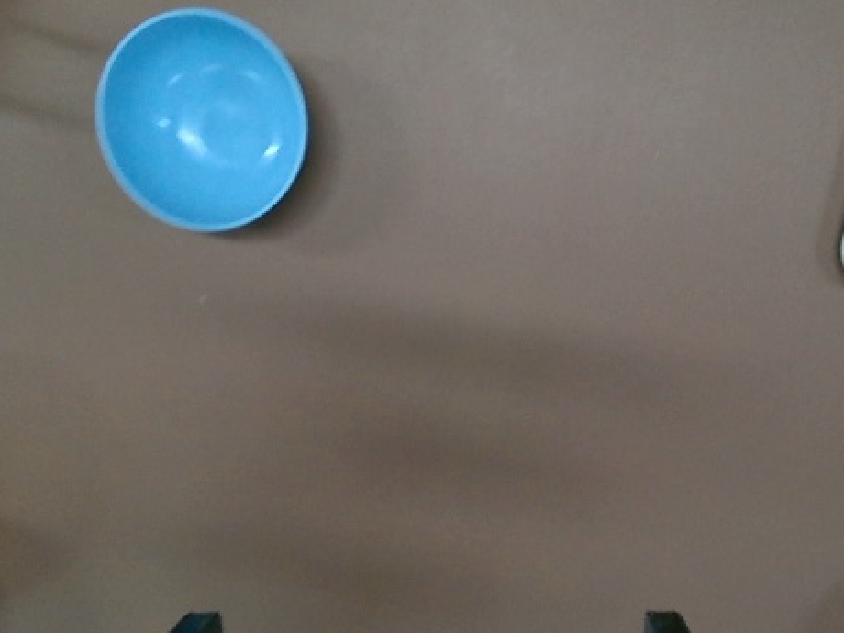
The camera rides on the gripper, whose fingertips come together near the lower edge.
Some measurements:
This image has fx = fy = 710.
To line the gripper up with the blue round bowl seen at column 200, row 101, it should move 0.18 m left and 0.21 m up.
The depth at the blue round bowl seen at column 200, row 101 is 0.49 m.
